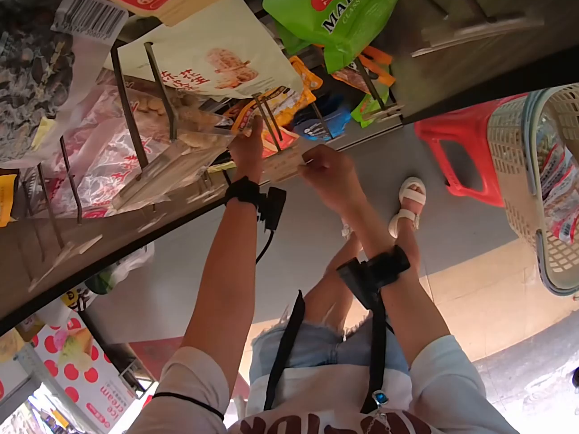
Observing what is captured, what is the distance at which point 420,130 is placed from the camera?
3.063 feet

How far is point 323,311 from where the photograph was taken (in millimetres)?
575

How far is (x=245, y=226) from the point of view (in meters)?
0.365

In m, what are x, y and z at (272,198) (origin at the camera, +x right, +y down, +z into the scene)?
(-0.026, -0.029, 0.435)

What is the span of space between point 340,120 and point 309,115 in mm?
102

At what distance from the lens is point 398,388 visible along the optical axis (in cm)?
34.8

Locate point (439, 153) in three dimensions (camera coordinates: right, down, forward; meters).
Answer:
(0.509, -0.221, 0.824)

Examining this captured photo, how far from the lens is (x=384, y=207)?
3.353 feet

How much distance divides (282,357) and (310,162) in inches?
13.14

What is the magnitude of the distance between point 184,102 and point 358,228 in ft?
1.053

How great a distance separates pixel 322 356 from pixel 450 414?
270mm

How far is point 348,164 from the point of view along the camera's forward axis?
1.157 feet

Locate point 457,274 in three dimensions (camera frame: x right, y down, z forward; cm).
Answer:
(91.4, 30.7, 128.2)

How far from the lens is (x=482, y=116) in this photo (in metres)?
0.507

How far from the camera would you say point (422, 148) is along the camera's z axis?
1.033 metres

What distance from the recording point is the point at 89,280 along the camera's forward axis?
1.482ft
